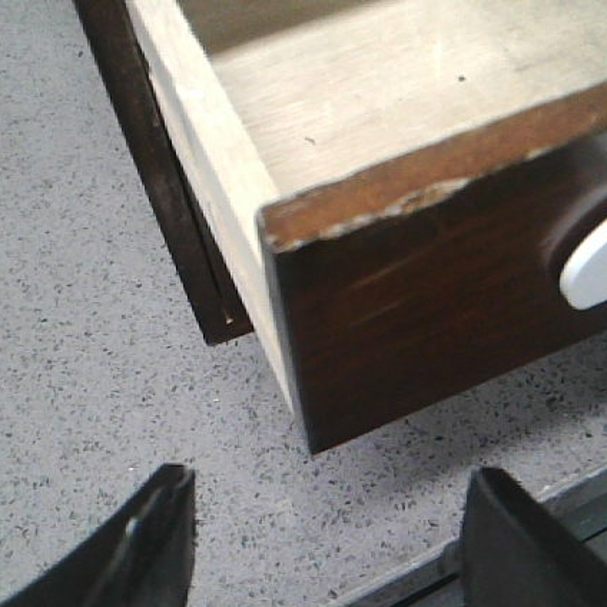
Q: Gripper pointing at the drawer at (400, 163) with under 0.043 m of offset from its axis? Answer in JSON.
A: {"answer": false}
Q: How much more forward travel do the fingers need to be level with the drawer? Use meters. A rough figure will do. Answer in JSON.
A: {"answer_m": 0.01}
